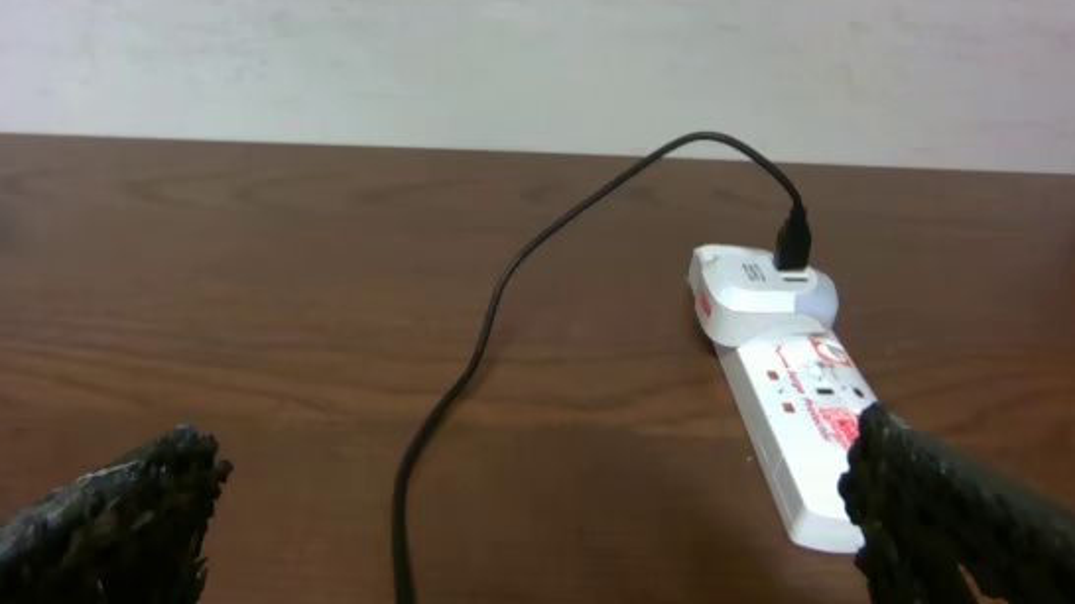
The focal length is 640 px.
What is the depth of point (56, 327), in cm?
37.5
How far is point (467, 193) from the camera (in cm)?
54.1
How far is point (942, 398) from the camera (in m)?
0.346
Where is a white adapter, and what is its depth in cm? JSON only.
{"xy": [766, 309], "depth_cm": 32.9}
